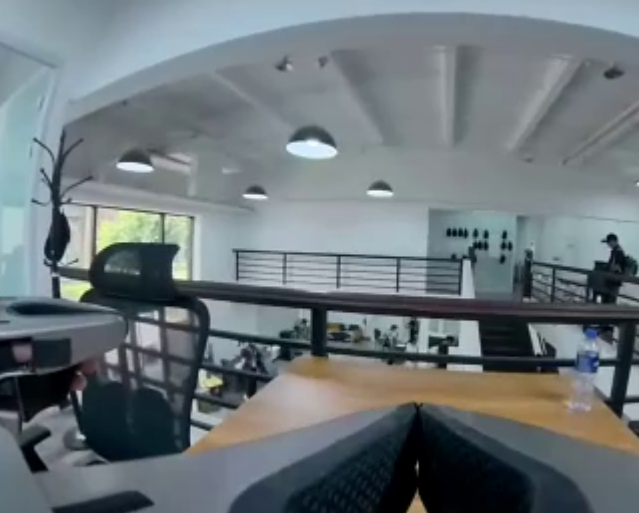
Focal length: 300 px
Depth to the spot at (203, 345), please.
Roughly 34.0 in.

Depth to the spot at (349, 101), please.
Roughly 178.0 in.

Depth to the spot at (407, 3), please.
Roughly 40.4 in.

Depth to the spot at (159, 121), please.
Roughly 214.4 in.

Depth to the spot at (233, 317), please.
Roughly 249.5 in.

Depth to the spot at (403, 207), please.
Roughly 230.8 in.

